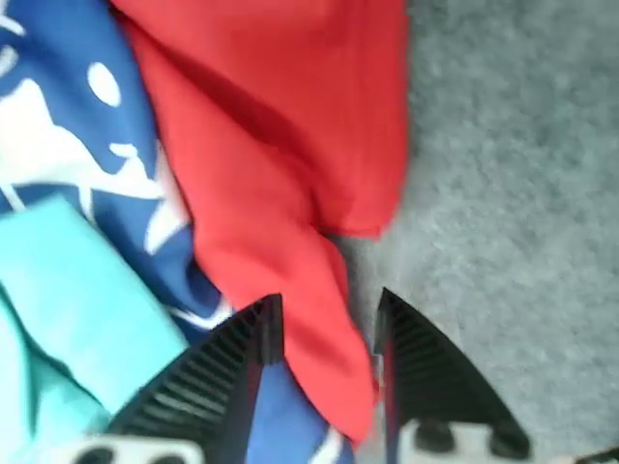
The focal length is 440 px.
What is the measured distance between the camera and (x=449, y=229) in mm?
162

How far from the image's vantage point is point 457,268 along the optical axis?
0.547ft

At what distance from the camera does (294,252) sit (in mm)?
131

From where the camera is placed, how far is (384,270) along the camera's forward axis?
0.168 m

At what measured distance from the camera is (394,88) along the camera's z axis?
0.139 m

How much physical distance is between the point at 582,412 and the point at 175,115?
0.198m

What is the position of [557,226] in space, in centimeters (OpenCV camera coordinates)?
(9.1, -0.2, 16.0)

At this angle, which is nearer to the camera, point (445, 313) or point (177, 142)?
point (177, 142)

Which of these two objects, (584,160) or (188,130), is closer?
(188,130)

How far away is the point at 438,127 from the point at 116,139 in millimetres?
103

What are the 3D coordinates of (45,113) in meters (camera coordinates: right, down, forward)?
(-0.073, -0.033, 0.122)

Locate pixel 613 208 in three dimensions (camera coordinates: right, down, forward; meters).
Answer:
(0.110, -0.009, 0.157)

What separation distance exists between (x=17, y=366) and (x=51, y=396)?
0.013m

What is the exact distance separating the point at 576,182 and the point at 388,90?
76 millimetres

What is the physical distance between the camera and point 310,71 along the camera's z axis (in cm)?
13.0

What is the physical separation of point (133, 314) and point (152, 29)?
0.264 feet

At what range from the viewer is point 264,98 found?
130 millimetres

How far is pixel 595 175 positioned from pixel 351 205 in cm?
8.6

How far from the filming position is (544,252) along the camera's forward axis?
0.538ft

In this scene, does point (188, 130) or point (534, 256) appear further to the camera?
point (534, 256)

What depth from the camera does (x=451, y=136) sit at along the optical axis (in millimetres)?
150

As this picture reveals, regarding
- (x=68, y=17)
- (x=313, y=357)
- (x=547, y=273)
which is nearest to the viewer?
(x=68, y=17)

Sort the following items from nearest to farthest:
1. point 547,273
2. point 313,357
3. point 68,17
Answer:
1. point 68,17
2. point 313,357
3. point 547,273
